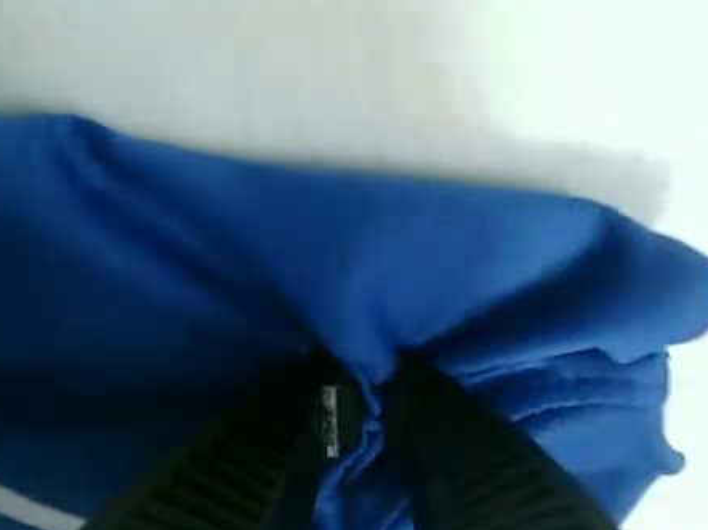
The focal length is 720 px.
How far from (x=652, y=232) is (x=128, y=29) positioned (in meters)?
0.077

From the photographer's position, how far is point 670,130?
0.094 m

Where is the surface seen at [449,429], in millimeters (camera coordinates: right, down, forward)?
(14, 24, 105)

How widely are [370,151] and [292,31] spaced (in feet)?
0.062

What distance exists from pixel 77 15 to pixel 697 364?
4.08 inches

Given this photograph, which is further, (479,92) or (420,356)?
(420,356)

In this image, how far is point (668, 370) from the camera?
113 mm

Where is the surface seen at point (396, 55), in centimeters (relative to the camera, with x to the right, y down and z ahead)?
(0.6, -2.7, 9.3)

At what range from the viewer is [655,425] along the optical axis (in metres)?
0.117

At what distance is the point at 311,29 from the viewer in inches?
3.66

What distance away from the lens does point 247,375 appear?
126mm

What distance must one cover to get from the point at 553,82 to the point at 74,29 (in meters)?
0.062

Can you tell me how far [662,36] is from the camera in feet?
0.291

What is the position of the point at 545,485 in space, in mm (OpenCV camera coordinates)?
(25, 29, 93)

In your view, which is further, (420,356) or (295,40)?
(420,356)

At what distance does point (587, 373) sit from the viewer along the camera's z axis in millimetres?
116

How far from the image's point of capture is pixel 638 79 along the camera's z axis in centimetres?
9.1

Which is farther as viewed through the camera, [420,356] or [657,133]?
[420,356]

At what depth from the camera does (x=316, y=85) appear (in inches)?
3.80

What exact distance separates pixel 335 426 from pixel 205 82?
0.190 feet

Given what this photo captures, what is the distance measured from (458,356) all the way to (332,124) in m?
0.043
